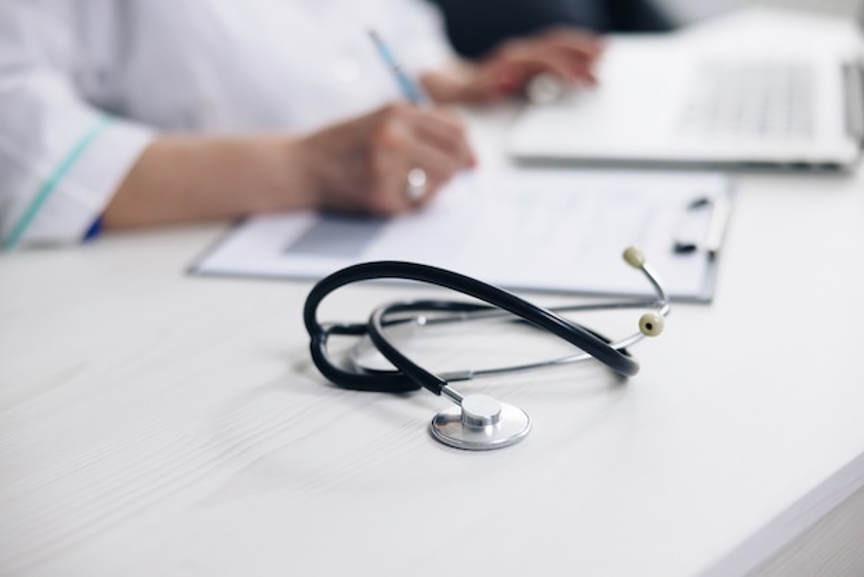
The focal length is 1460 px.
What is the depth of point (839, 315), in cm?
75.9
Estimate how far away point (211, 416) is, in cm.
69.7
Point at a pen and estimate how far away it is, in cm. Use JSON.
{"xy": [400, 73], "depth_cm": 99.5}
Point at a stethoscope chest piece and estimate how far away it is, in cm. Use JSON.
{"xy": [480, 424], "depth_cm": 66.6}
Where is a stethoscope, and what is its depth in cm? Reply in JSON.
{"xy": [478, 407], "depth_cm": 67.2}
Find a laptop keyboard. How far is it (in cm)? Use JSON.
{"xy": [750, 101], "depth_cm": 108.1}
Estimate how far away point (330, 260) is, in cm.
86.6
